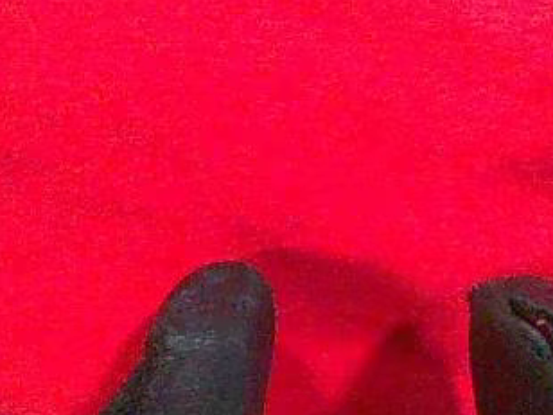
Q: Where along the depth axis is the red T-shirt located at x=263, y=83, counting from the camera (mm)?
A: Approximately 119 mm
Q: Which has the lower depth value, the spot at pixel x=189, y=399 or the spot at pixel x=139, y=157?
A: The spot at pixel x=189, y=399
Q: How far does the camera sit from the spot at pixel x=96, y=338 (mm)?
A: Approximately 108 mm
